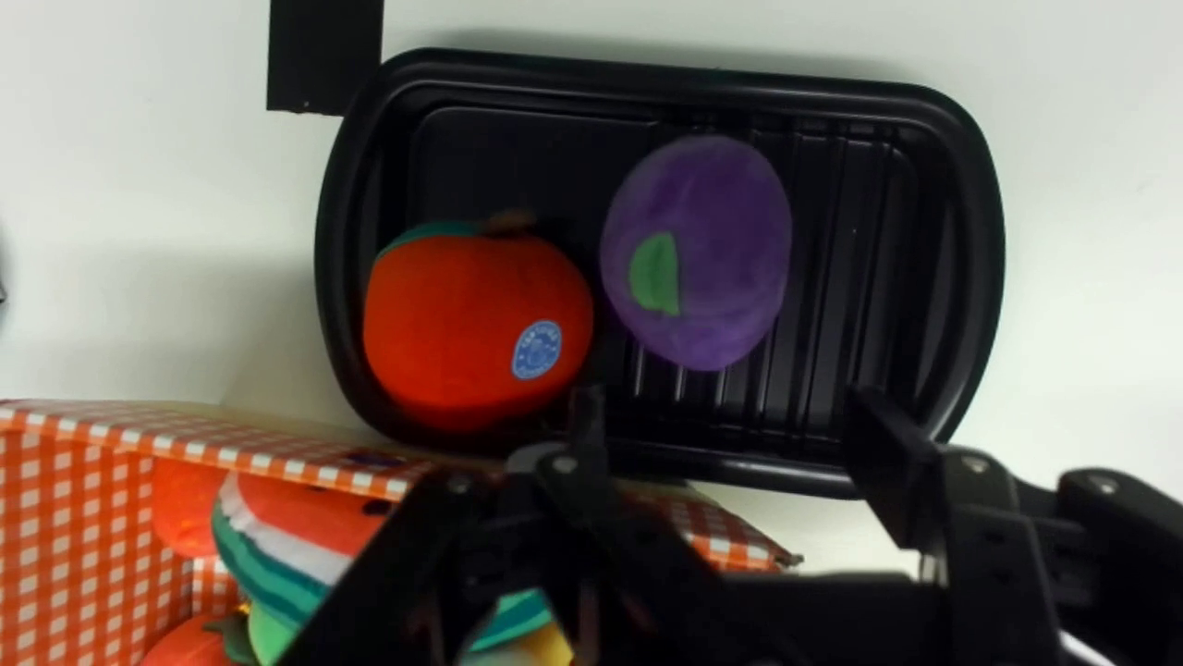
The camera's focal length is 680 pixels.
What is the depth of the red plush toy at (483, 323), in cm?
24.5
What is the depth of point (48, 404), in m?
0.226
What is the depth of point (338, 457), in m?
0.224
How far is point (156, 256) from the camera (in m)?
0.307
